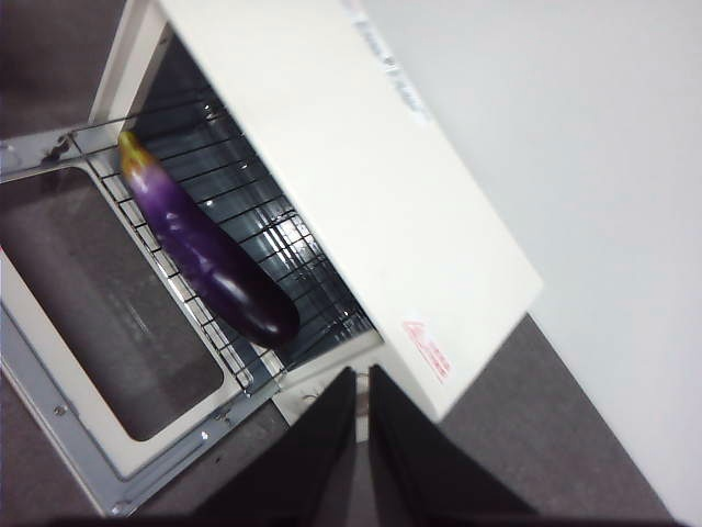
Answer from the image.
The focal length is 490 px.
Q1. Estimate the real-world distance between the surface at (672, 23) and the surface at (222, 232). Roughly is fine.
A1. About 528 mm

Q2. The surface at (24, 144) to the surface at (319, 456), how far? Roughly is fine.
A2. About 450 mm

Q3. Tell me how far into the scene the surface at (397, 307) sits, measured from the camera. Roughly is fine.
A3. About 334 mm

